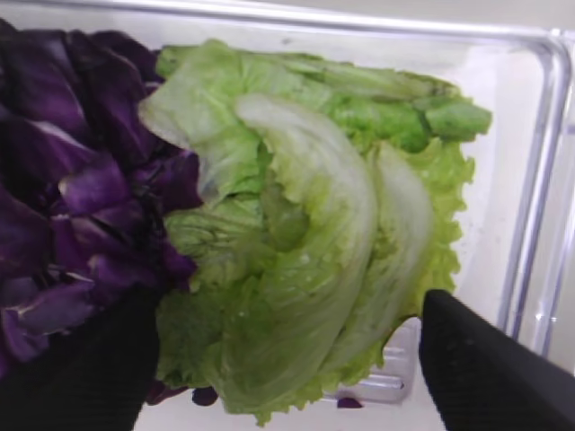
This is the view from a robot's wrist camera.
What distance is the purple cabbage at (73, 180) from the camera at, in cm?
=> 13.0 cm
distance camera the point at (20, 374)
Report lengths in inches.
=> 3.0 in
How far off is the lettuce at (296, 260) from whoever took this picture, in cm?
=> 12.5 cm
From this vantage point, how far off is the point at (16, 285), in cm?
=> 14.4 cm
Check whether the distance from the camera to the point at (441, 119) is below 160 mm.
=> Yes
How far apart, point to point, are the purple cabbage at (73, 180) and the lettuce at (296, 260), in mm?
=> 70 mm
